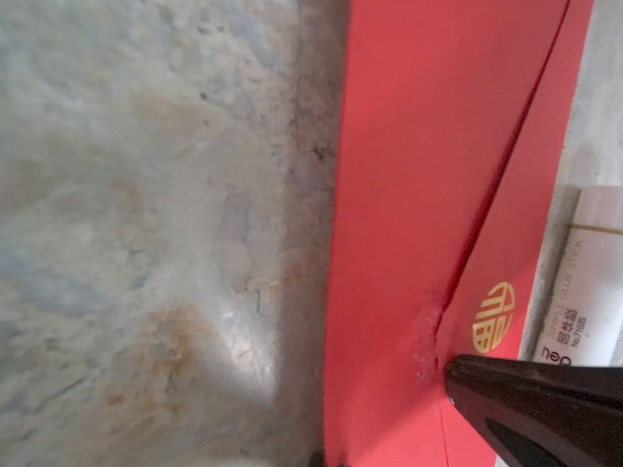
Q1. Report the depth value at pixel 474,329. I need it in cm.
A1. 11.4cm

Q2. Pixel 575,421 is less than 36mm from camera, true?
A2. nope

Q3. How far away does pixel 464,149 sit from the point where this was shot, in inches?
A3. 3.8in

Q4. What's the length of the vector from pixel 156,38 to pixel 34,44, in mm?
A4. 16mm

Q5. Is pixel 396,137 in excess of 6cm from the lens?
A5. yep

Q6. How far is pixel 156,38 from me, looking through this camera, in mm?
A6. 58mm

